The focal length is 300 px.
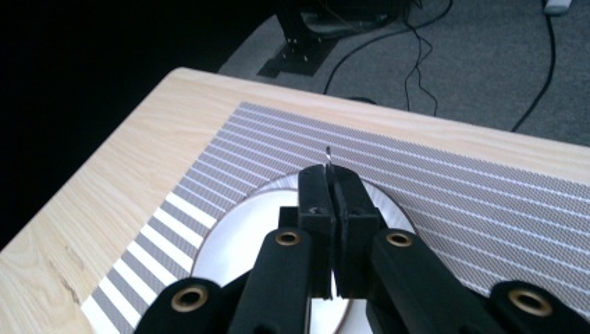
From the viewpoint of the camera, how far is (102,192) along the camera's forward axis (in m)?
0.41

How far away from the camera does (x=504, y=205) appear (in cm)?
22.7

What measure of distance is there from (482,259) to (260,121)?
10.55 inches

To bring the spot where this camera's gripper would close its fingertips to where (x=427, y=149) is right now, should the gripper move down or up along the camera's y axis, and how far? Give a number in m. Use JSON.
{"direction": "up", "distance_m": 0.022}

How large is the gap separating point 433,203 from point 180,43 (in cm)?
110.2

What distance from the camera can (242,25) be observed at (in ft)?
4.29

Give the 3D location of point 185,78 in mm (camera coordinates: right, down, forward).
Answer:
(-181, -147, 503)

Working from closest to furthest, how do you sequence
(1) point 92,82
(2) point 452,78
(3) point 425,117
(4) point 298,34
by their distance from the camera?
1. (3) point 425,117
2. (1) point 92,82
3. (2) point 452,78
4. (4) point 298,34

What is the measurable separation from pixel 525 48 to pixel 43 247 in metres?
1.49

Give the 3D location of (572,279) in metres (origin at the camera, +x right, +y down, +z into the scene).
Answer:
(0.175, 0.071, 0.190)

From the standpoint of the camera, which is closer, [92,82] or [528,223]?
[528,223]

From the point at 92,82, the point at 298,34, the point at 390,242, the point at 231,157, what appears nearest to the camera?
the point at 390,242

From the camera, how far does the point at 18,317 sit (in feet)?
1.13

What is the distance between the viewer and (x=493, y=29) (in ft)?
3.95

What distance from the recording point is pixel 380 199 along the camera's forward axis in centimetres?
23.3

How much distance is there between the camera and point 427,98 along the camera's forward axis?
1.14 meters

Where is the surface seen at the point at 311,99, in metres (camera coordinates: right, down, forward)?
(0.020, -0.081, 0.366)

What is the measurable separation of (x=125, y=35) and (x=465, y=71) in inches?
46.99

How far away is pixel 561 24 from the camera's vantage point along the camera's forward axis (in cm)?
110.6

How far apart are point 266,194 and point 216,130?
8.29 inches

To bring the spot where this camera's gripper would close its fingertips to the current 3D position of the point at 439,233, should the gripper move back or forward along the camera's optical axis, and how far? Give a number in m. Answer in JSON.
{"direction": "forward", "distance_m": 0.120}

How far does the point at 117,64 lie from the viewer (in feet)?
3.06

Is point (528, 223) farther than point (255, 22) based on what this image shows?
No

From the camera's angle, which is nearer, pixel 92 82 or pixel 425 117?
pixel 425 117

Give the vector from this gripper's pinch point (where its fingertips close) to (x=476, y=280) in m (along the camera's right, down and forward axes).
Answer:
(0.117, 0.072, 0.095)

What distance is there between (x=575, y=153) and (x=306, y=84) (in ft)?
4.13

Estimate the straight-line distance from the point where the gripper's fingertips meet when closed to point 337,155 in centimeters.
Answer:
19.9
